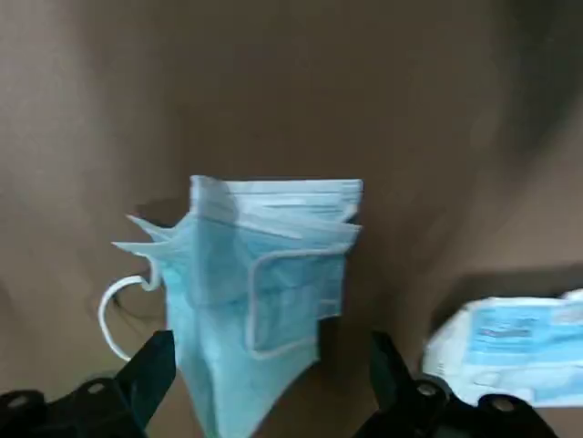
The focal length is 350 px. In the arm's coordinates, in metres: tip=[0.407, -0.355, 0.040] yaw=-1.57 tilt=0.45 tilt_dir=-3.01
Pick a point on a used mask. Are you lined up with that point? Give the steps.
Used mask: at (260, 274)
Spot straight below the gripper: (273, 291)
Offset right in the picture ≈ -0.007 m
Offset up in the picture ≈ 0.010 m
Picture right, in the arm's axes = (cos(yaw), sin(yaw)) = (cos(-1.57), sin(-1.57)) = (0.001, -1.000)
Picture up, in the arm's axes = (-sin(yaw), cos(yaw)) = (1.000, 0.001)
Move = offset right * picture right + offset up * picture up = -0.007 * (0.001, -1.000) + 0.010 * (1.000, 0.001) = (0.010, 0.007) m
Target = tip + move = (0.407, -0.355) + (0.010, 0.007) = (0.417, -0.348) m
Length of the move = sqrt(0.010^2 + 0.007^2) = 0.012 m
Lined up (within 0.02 m)? 0.012 < 0.02, so yes
